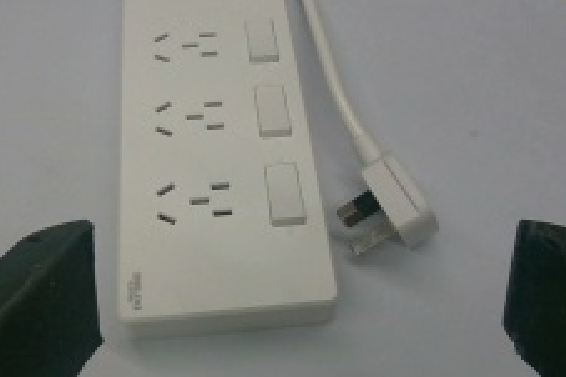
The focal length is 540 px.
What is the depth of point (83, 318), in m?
0.09
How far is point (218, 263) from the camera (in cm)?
21.5
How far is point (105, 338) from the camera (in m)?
0.22
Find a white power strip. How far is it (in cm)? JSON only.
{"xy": [223, 240], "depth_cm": 22.0}
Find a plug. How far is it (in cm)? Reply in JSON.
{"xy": [392, 198], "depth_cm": 22.0}
